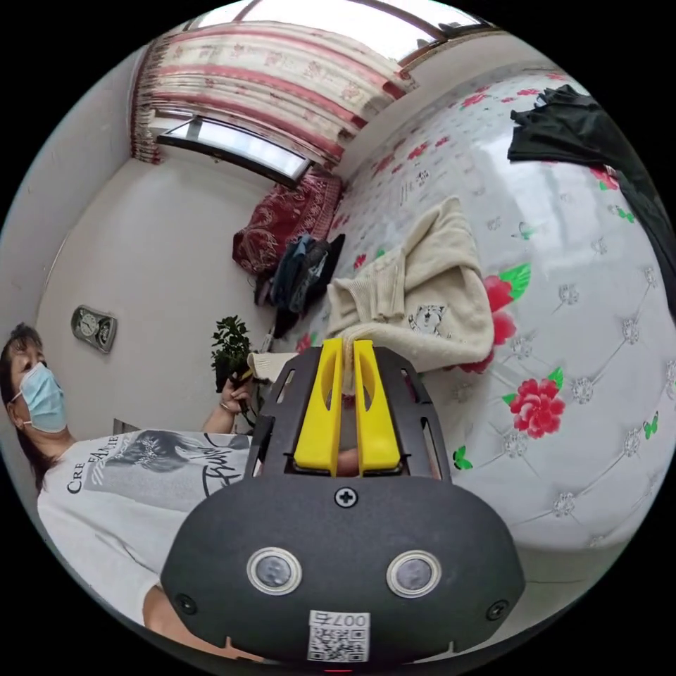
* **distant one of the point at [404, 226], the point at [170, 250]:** The point at [170, 250].
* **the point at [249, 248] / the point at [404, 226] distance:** 47.1 in.
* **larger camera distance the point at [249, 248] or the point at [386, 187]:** The point at [249, 248].
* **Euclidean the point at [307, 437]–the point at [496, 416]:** 11.6 in.
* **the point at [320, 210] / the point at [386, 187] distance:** 29.0 in.
